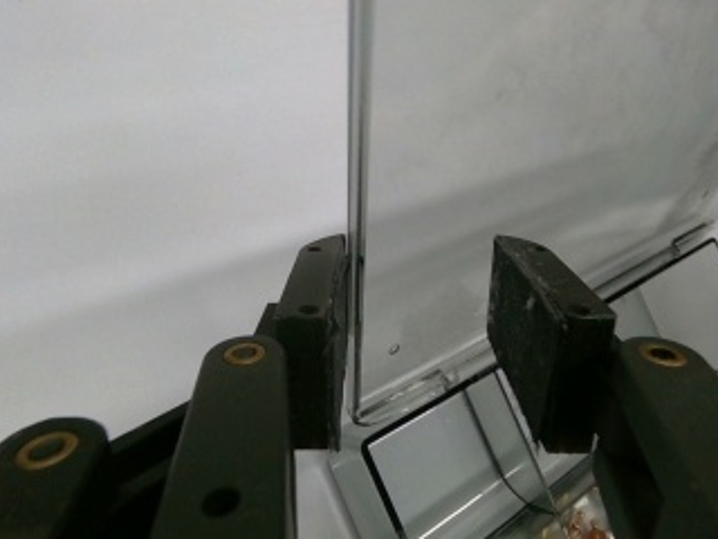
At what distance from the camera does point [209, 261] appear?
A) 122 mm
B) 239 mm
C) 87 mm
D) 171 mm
D)

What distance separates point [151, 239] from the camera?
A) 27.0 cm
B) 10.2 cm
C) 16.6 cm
C)

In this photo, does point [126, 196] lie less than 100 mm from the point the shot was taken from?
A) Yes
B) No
B)

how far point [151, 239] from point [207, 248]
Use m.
0.018 m

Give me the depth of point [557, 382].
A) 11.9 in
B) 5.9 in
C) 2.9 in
C)

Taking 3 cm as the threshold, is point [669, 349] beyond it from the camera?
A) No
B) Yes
B)

